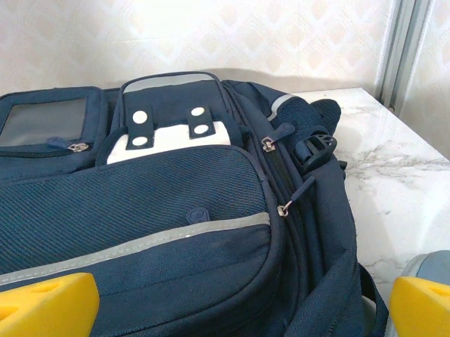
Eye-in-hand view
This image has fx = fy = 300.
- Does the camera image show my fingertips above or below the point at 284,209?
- below
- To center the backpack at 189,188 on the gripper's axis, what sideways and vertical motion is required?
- left 3.8cm; down 2.2cm
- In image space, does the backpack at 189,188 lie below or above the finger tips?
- above
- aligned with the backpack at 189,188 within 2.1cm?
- no
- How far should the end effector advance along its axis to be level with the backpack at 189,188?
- ~11.5cm
